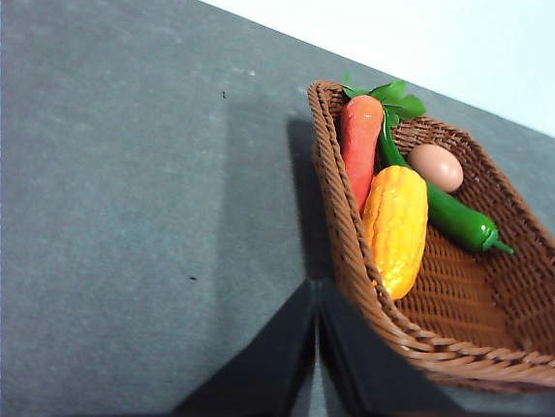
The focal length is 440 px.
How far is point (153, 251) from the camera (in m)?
0.270
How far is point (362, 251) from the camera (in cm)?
24.6
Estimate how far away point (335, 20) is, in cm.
73.9
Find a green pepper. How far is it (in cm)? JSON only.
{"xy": [450, 215], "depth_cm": 38.2}
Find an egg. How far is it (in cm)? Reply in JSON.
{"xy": [436, 167], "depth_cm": 43.7}
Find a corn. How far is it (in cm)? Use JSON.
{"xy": [395, 228], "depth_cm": 29.3}
